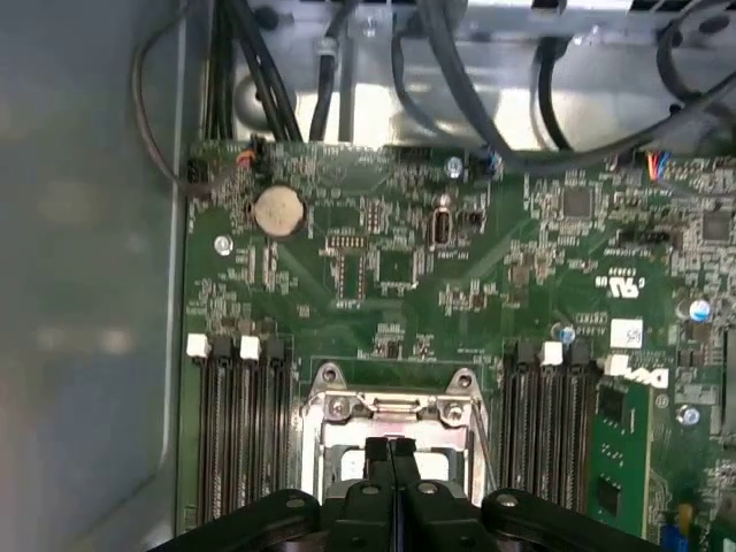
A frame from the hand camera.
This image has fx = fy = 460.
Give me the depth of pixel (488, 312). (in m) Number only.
0.188
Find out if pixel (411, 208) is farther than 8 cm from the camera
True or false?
True
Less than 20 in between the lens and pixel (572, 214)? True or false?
True
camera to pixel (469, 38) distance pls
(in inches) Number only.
8.0
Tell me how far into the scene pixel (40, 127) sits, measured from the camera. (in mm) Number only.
110
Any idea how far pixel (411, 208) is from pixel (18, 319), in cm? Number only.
13.6
